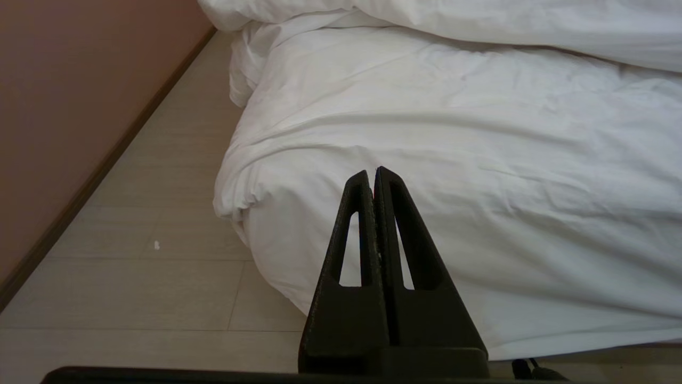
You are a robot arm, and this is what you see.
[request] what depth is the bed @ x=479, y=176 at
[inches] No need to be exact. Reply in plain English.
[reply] From where the picture was taken, the bed @ x=479, y=176 is about 14 in away.
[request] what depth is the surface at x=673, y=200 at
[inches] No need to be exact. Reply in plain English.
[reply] From where the picture was taken, the surface at x=673, y=200 is about 14 in away.
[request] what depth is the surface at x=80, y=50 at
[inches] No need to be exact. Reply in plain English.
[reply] From where the picture was taken, the surface at x=80, y=50 is about 43 in away.
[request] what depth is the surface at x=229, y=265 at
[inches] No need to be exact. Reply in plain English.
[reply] From where the picture was taken, the surface at x=229, y=265 is about 36 in away.
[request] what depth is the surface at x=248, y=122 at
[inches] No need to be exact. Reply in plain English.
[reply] From where the picture was taken, the surface at x=248, y=122 is about 17 in away.
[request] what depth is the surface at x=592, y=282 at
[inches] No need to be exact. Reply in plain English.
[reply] From where the picture was taken, the surface at x=592, y=282 is about 16 in away.
